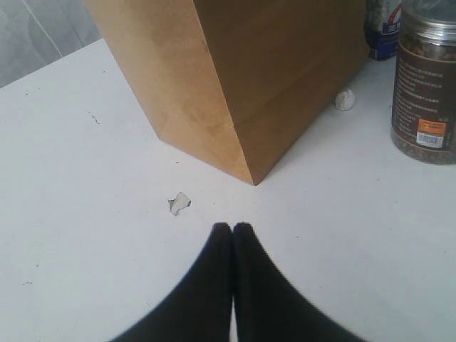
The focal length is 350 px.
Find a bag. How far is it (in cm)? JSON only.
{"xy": [249, 107], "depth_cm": 26.3}
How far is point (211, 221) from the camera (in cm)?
30.0
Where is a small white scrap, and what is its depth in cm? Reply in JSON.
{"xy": [179, 204], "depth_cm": 32.4}
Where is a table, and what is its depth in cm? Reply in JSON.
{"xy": [85, 142], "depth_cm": 43.6}
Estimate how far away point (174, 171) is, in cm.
35.8
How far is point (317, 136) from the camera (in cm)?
34.6
